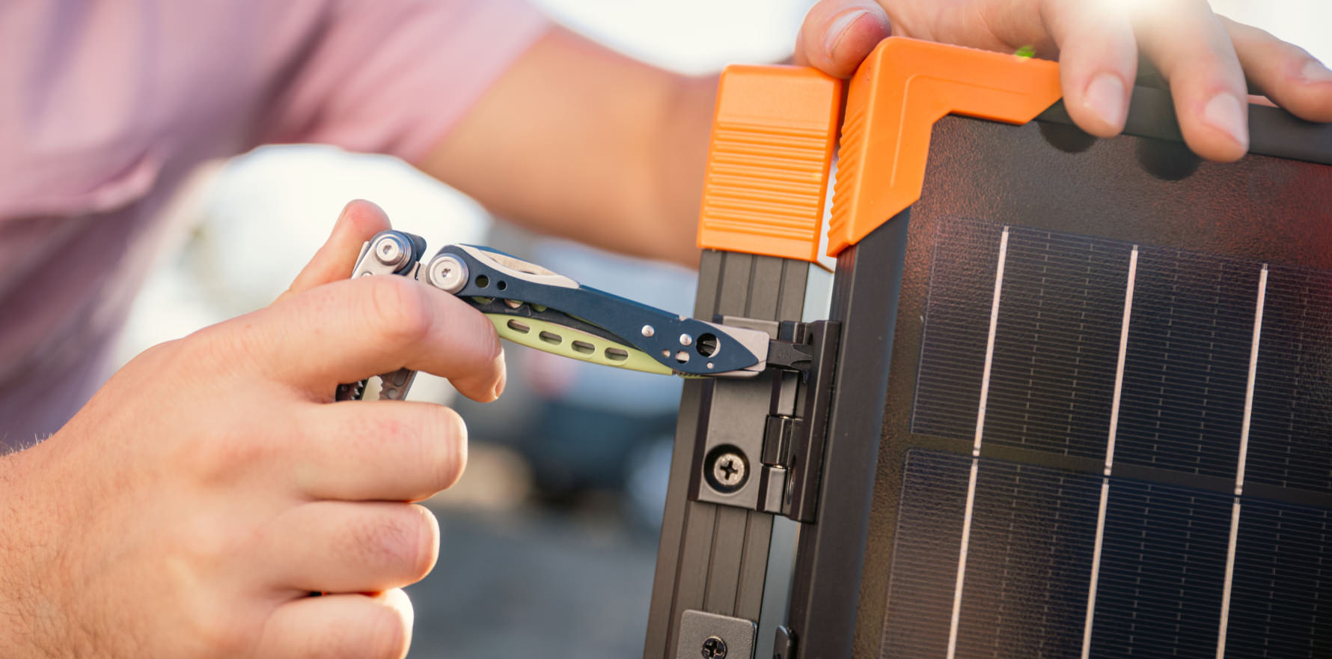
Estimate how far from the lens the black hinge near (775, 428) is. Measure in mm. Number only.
227
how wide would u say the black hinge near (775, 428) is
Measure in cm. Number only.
3.2
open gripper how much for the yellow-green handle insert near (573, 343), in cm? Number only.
0.7
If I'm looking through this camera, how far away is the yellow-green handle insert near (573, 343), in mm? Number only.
218
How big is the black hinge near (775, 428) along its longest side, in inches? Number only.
2.0
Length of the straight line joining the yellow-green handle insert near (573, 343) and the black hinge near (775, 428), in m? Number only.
0.056
